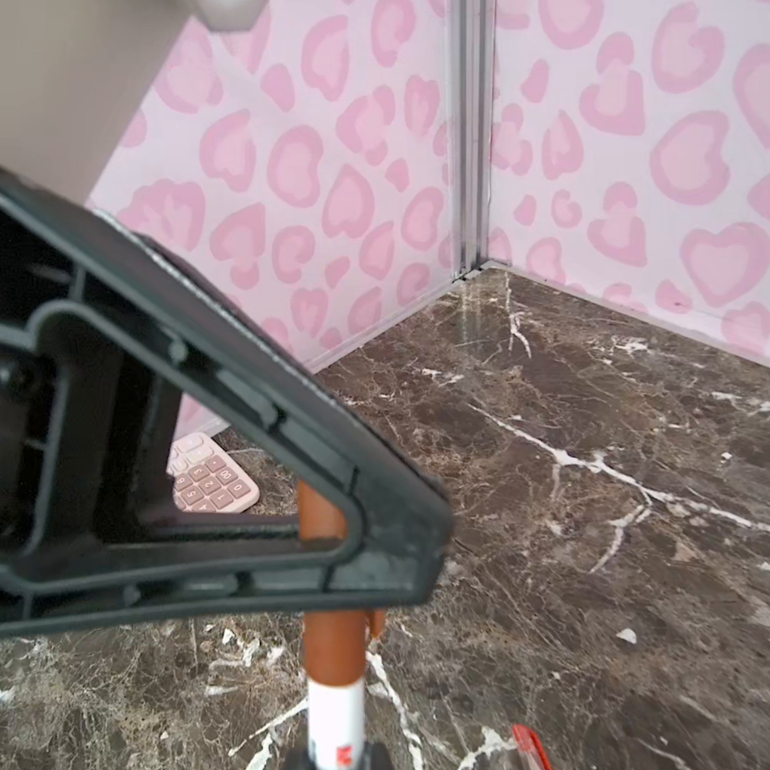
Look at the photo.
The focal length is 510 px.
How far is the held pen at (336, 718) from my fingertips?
13mm
